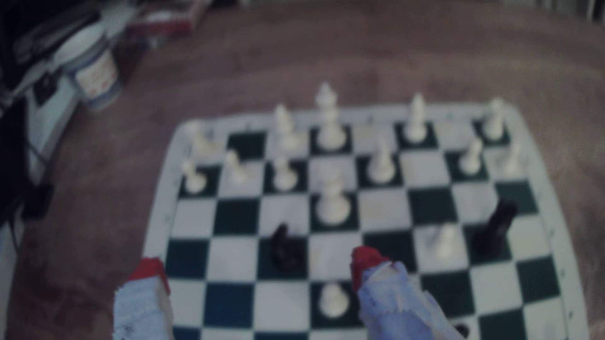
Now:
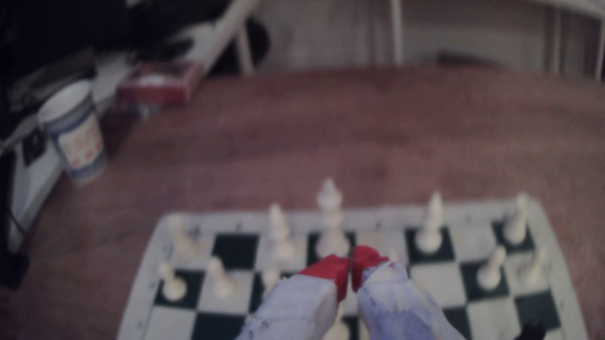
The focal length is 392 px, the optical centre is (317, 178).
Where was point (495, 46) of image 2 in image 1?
out of view
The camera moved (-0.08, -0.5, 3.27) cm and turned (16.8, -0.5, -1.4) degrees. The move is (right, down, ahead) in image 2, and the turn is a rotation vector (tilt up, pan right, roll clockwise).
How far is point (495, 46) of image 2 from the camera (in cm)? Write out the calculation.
Match in image 1: out of view, so can't triangulate
Estimated depth ≈ 99.2 cm
